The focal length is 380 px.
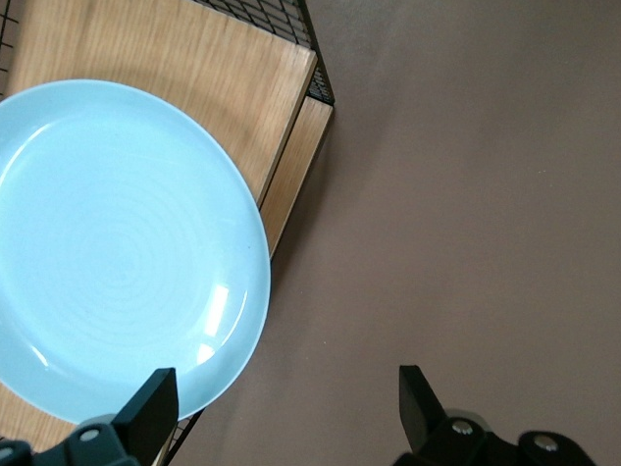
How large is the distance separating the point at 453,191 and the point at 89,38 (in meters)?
0.288

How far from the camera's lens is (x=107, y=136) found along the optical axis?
0.623 ft

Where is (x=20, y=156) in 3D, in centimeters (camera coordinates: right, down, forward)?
(-14.9, -3.9, 19.4)

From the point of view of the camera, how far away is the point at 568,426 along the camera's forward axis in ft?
1.183

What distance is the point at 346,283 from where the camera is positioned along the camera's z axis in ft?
1.196

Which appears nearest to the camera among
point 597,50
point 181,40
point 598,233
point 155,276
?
point 181,40

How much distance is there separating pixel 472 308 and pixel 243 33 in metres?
0.302

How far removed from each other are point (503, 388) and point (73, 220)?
0.386 metres

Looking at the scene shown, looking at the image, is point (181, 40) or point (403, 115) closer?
point (181, 40)

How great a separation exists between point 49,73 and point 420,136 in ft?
0.886

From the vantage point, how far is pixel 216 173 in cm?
18.5

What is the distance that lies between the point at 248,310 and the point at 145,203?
0.077 meters

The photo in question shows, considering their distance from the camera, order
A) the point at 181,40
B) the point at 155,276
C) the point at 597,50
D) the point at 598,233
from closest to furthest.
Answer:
the point at 181,40, the point at 155,276, the point at 597,50, the point at 598,233

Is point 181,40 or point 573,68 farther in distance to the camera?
point 573,68

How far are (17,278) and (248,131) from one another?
15.5 centimetres

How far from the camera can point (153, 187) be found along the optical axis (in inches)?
7.67

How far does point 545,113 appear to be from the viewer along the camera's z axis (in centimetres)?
31.9

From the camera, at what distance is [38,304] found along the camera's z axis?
0.214m

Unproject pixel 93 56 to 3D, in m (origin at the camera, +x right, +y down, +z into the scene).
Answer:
(-0.108, -0.088, 0.189)

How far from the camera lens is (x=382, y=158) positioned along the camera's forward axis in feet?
1.121

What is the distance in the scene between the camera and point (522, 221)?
33.6cm

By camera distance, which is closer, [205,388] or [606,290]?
[205,388]

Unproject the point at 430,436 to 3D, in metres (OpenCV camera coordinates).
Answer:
(0.034, 0.057, 0.105)
